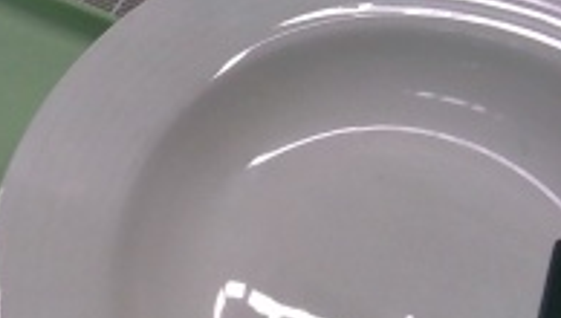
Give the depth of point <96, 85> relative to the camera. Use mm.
Approximately 166 mm.
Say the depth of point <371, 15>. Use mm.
The depth is 193 mm.
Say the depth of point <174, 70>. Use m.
The camera is 0.174 m from point <174, 70>.
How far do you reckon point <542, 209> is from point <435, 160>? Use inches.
Estimated: 1.2 in.
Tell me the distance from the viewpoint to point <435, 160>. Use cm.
Point <435, 160> sits about 19.3 cm away.
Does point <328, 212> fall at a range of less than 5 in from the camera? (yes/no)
no
